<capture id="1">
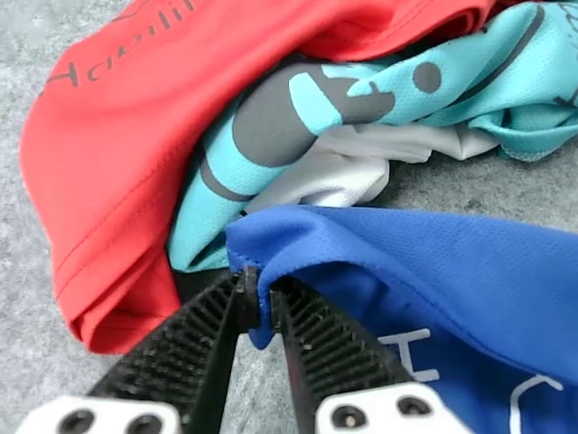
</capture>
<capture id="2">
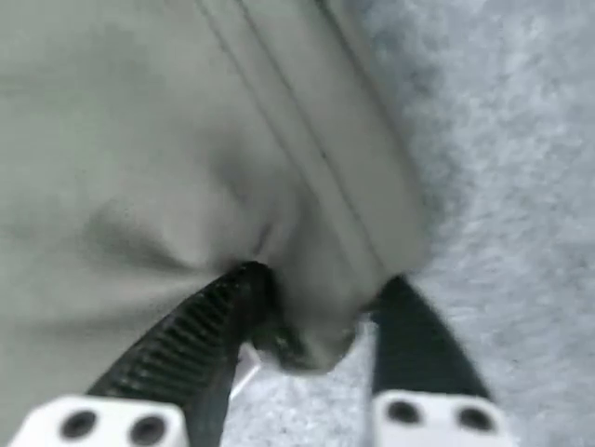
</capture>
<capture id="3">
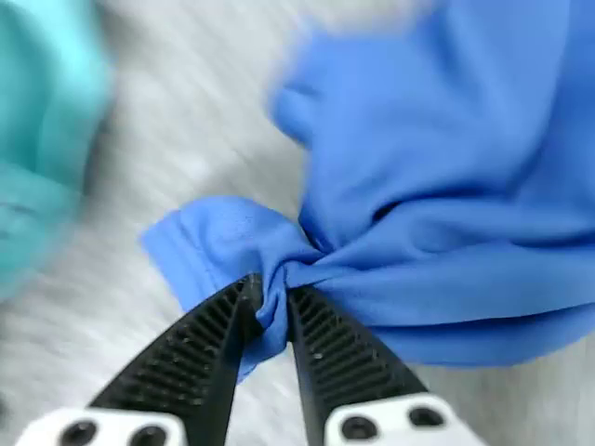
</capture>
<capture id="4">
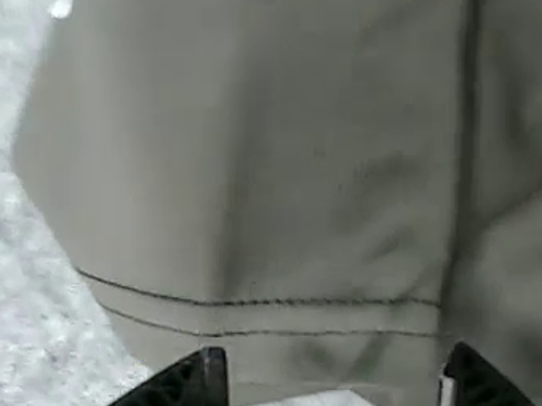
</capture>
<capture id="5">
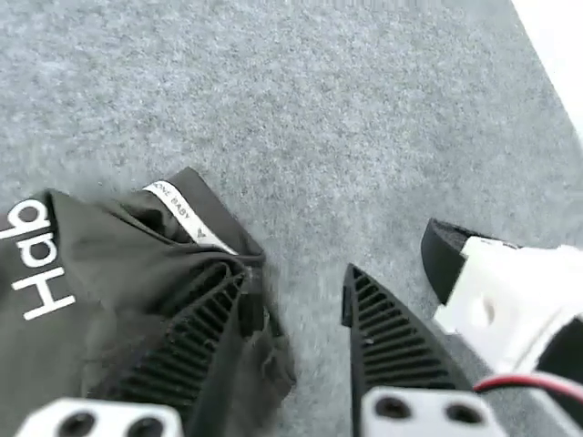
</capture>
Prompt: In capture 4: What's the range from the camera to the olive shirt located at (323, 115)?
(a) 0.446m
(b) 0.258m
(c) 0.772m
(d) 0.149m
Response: (d)

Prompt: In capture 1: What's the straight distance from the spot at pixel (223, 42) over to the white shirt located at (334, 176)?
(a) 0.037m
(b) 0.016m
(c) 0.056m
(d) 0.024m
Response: (c)

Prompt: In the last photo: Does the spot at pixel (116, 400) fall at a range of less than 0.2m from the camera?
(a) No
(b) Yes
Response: (b)

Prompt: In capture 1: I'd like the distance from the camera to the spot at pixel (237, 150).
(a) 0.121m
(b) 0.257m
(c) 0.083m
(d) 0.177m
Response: (a)

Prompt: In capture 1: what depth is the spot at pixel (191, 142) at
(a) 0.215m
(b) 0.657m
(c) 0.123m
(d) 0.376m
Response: (c)

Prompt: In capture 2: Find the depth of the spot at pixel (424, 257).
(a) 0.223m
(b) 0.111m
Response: (b)

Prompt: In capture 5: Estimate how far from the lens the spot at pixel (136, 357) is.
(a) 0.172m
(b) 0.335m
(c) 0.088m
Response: (c)

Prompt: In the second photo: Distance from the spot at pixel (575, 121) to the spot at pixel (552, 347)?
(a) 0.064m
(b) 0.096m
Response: (a)

